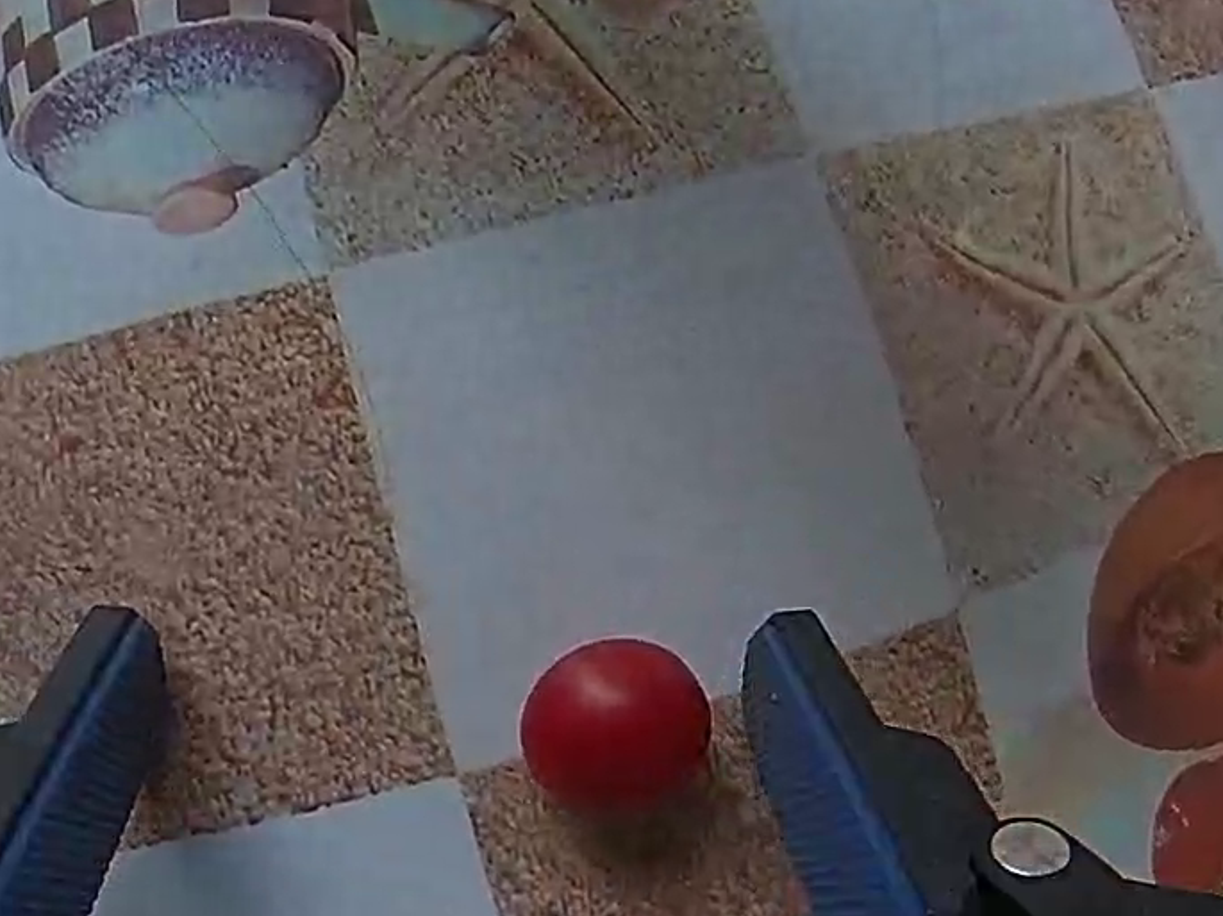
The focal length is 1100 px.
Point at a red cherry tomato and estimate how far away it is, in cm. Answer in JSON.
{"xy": [615, 722], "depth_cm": 10.8}
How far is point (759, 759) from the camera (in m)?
0.111
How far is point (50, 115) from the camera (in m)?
0.139
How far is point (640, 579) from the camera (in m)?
0.128
